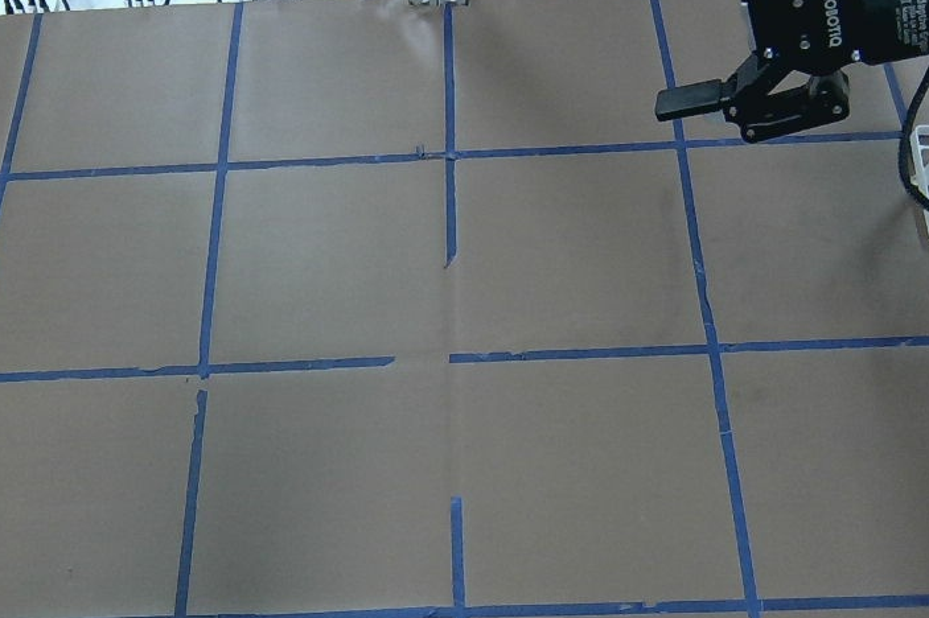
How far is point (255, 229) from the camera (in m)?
0.95
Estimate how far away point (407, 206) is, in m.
0.96
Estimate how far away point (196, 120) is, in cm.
102.5
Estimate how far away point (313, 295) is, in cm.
92.0
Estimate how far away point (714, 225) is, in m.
0.93
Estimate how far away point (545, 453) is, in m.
0.84
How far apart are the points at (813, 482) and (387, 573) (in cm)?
38.3
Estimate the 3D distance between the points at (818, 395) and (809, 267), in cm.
13.7
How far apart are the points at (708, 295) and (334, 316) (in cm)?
36.6
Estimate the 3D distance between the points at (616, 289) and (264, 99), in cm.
45.0
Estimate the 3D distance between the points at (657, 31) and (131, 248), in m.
0.62
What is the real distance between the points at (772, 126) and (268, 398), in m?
0.52
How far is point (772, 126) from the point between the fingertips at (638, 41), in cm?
9.1
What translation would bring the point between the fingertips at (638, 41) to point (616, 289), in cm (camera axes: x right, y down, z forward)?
6.3, 10.6, 38.0
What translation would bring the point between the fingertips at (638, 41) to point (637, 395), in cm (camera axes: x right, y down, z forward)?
7.4, 20.9, 33.9
